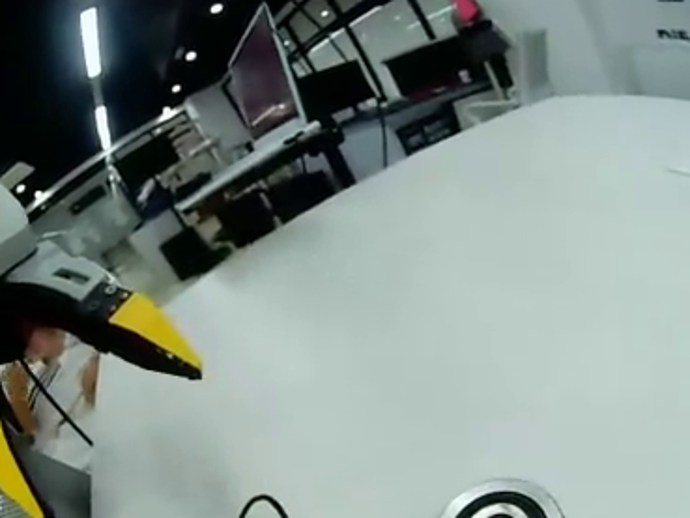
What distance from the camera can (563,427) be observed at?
12.9 cm

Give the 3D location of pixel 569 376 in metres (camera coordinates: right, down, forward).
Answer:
(0.101, 0.045, 0.150)

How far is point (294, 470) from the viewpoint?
0.16m

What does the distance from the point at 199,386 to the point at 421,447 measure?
180 millimetres

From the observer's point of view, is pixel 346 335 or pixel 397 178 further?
pixel 397 178

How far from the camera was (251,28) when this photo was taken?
0.62 meters

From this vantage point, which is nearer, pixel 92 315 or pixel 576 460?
pixel 576 460

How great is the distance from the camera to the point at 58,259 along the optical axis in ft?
0.55

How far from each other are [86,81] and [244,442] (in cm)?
381.2

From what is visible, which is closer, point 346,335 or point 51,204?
point 346,335

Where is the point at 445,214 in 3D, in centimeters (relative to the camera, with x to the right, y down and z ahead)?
(9.7, -4.6, 37.3)

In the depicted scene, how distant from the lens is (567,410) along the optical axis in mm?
135

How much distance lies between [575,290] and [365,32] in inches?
150.65

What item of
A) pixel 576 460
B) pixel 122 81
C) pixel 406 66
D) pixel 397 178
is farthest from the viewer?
pixel 122 81

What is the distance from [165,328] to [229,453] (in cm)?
8.6

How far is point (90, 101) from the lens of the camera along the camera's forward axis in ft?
10.12

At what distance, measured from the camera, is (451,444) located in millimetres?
143

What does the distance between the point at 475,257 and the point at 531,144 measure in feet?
1.10

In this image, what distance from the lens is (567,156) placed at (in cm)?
42.2

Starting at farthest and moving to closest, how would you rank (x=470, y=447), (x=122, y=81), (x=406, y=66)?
(x=122, y=81) → (x=406, y=66) → (x=470, y=447)

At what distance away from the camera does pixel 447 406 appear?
0.16 metres

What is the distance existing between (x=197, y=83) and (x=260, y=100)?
4.04m

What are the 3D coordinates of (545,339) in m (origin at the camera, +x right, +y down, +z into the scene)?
(0.101, 0.034, 0.178)
